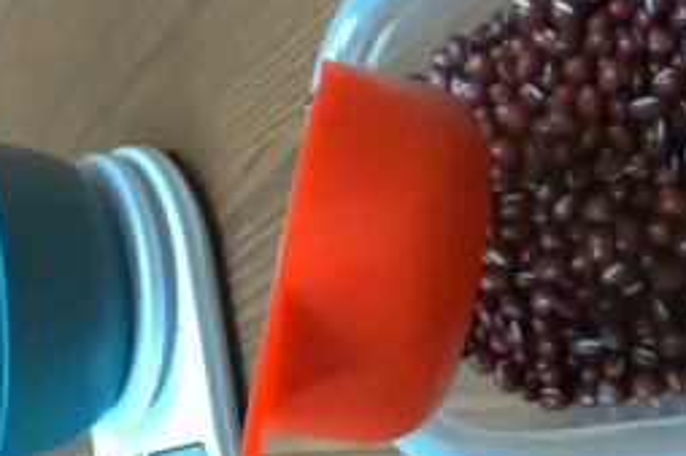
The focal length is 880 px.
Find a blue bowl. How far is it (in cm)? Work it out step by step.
Pixel: (33, 306)
Endpoints: (24, 149), (36, 454)
Span in the image = √((36 - 24)² + (454 - 149)²) = 305 px
Physical span ≈ 13.8 cm
Depth = focal length × physical span / span in the image = 880 × 13.8 / 305 = 39.8 cm
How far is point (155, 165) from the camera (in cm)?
42.5
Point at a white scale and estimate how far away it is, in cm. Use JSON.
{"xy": [166, 438], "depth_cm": 42.3}
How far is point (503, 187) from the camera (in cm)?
20.1
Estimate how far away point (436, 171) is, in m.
0.13
